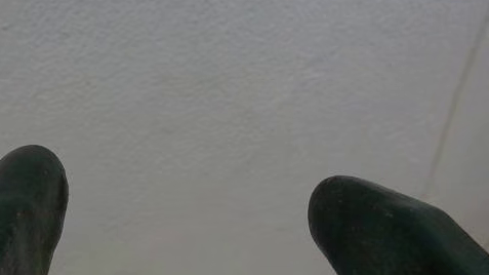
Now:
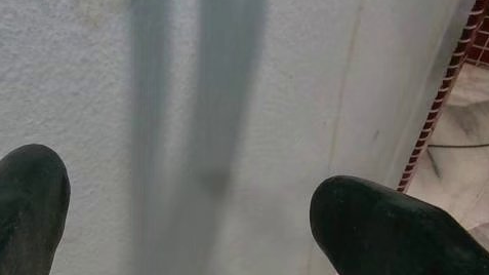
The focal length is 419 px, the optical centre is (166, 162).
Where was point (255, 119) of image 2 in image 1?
[345, 93]
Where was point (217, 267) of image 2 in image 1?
[287, 221]
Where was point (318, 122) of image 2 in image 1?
[420, 122]
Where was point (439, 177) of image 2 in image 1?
out of view
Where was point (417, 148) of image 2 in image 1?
out of view
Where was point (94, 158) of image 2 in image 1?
[199, 74]
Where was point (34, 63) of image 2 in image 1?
out of view
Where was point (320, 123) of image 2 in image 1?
[423, 124]
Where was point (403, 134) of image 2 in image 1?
out of view
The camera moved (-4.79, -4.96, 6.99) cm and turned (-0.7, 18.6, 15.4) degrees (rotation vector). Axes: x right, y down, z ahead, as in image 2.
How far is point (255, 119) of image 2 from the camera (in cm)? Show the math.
Match in image 1: (345, 93)
Lens distortion: small
Corrected for the turn = (345, 93) rotated by (0.7, -18.6, -15.4) degrees = (178, 68)
Shift in x = 178 - 255 = -77 px
Pixels from centre = 178 - 166 = 12 px
Depth = (focal length * move right - pixels from centre * move ahead) / shift = (419 * (-4.79) - 12 * 6.99) / (-77) = (-2007.01 - 83.88) / (-77) = -2090.89 / (-77) = 27.2 cm
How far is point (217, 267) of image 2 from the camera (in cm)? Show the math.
Match in image 1: (287, 221)
Lens distortion: small
Corrected for the turn = (287, 221) rotated by (0.7, -18.6, -15.4) degrees = (159, 198)
Shift in y = 198 - 267 = -69 px
Pixels from centre = 198 - 162 = 36 px
Depth = (focal length * move down - pixels from centre * move ahead) / shift = (419 * (-4.96) - 36 * 6.99) / (-69) = (-2078.24 - 251.64) / (-69) = -2329.88 / (-69) = 33.8 cm
